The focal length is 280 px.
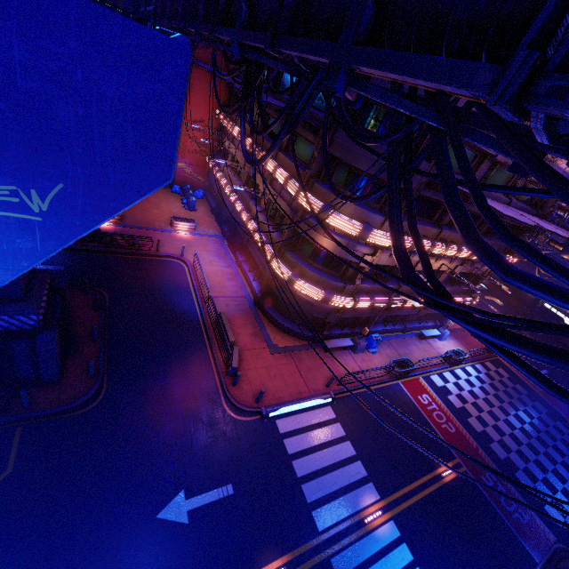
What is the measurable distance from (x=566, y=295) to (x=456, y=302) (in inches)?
37.2

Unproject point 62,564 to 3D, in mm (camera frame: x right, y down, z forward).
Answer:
(-6810, 8584, 8734)

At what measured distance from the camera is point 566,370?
8.68 feet

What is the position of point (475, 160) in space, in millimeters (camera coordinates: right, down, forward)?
(10830, -7043, 16156)

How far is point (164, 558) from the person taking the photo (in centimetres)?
960

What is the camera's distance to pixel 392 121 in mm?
4324

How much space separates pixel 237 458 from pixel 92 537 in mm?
5524

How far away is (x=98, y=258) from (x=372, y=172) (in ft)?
61.2

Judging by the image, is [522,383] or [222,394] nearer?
[222,394]

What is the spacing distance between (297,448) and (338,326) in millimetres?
9816

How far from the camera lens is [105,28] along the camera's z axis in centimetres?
485

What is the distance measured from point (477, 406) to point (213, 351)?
20.6 metres

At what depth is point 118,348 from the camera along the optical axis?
15.1 metres

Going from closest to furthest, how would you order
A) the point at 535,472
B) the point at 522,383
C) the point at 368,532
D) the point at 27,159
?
the point at 27,159 < the point at 368,532 < the point at 535,472 < the point at 522,383

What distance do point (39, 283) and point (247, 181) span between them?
1774 centimetres

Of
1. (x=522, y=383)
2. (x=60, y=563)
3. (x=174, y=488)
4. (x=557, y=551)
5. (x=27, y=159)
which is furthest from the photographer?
(x=522, y=383)

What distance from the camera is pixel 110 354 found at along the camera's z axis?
48.0 ft

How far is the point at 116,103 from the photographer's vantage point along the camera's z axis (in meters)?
5.54

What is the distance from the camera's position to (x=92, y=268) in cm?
1891

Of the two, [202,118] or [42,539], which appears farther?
[202,118]

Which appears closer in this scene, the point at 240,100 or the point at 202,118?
the point at 240,100

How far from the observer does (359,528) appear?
12.4 m

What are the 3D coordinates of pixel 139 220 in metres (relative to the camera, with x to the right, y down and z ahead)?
(-12.82, -5.61, 25.09)
